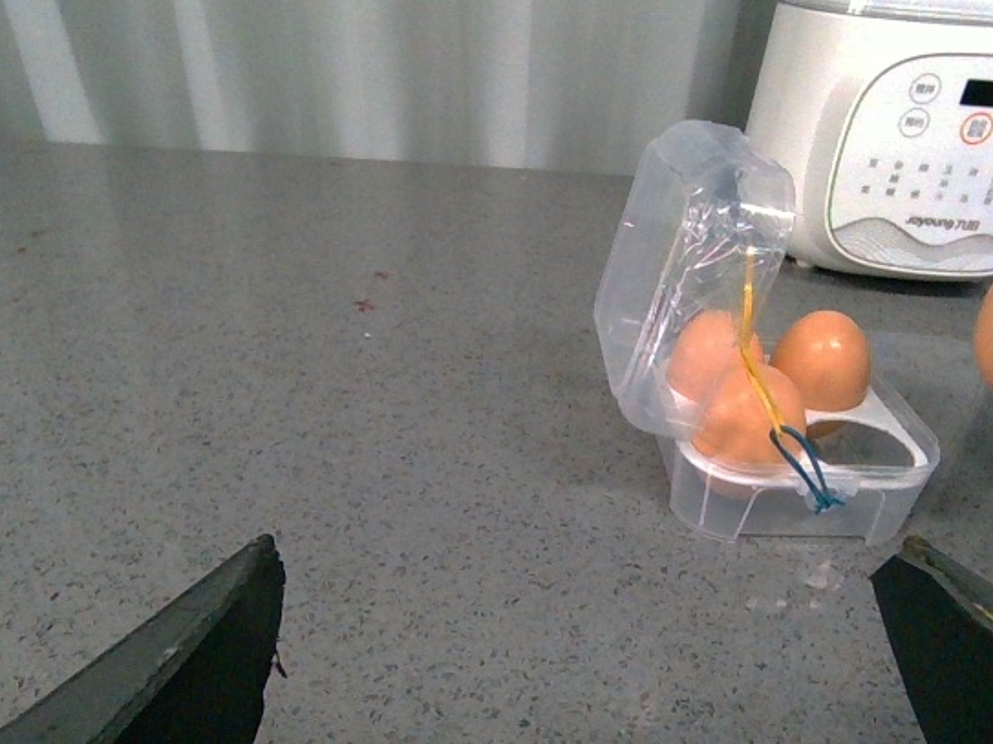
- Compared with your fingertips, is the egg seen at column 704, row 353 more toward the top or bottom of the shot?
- Top
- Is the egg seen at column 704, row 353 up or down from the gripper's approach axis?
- Down
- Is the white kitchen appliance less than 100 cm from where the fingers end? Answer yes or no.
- Yes
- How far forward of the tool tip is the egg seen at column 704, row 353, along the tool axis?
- Approximately 13.4 cm
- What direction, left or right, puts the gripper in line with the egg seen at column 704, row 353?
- Right
